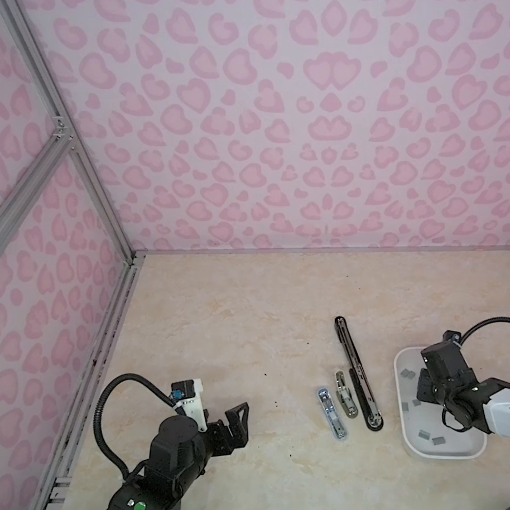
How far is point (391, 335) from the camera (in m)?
1.045
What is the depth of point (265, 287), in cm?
114.8
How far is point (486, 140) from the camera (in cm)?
101.0
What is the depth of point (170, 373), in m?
0.992
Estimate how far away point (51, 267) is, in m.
0.930
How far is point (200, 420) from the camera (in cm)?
71.4
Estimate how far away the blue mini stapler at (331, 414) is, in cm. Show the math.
Opposite edges: (320, 387), (342, 440)
Real span ≈ 11.7 cm
Span in the image = √((342 - 320)² + (440 - 387)²) = 57 px
Focal length ≈ 420 px
Distance from the camera = focal length × real span / span in the image = 420 × 11.7 / 57 = 86.2 cm
